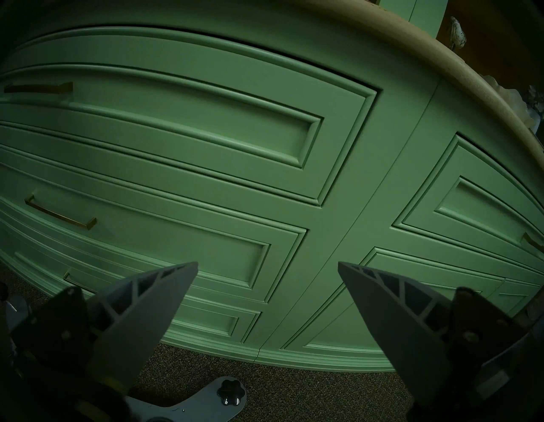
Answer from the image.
> Could you estimate how far the green drawer fronts at x=207, y=141 is from the camera? (in cm)
24.3 cm
> Which of point x=343, y=397 and point x=292, y=244 is the camera farther from?
point x=343, y=397
> please estimate depth for point x=431, y=41
(in cm)
13.3 cm
